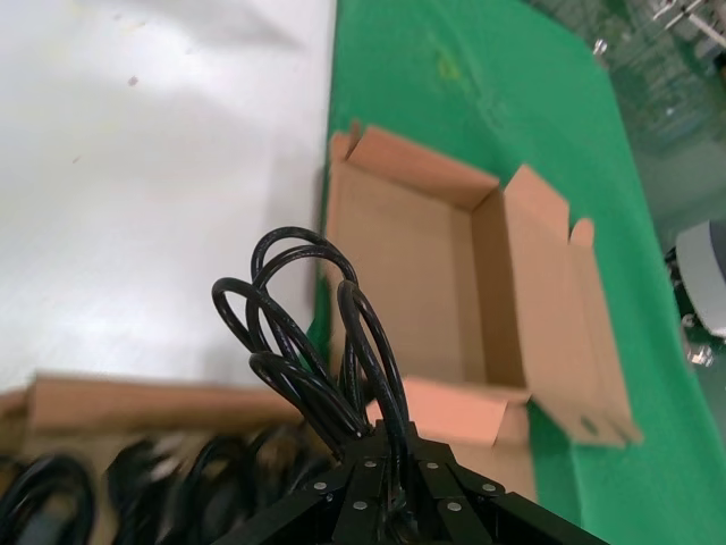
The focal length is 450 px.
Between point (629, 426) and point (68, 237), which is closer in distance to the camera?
point (68, 237)

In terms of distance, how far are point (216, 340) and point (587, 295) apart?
47.6 centimetres

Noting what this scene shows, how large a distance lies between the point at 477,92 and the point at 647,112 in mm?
3066

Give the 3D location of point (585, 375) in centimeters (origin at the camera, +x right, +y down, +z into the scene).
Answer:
(25.8, 11.7, 51.7)

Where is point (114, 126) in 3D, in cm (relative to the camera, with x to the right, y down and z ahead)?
(-21.7, -12.8, 38.0)

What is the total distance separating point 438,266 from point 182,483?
31.7 cm

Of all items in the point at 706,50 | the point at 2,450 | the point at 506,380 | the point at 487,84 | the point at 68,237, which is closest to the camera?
the point at 2,450

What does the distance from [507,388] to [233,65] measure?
426 mm

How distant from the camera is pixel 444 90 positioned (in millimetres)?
612

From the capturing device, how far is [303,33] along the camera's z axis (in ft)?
1.762

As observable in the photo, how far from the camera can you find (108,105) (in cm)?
38.5

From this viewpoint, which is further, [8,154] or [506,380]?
[506,380]

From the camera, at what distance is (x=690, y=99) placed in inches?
135.18

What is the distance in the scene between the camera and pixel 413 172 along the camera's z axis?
0.483 meters

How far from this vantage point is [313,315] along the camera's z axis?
1.305 feet

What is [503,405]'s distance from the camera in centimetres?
39.8

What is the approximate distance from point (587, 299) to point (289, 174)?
415 mm

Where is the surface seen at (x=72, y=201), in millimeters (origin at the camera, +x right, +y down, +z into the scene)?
(-228, -57, 342)

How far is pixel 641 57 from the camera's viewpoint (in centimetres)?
335.9

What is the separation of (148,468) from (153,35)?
399 mm

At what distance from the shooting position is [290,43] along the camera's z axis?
52.1 cm

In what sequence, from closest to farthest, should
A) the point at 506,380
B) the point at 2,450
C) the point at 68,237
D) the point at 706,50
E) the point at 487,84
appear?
the point at 2,450, the point at 68,237, the point at 506,380, the point at 487,84, the point at 706,50
